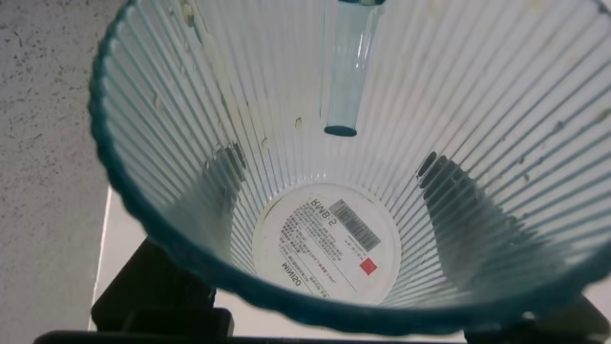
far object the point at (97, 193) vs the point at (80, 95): point at (97, 193)
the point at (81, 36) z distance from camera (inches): 9
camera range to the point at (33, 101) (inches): 9
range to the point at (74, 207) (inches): 14
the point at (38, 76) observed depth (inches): 8
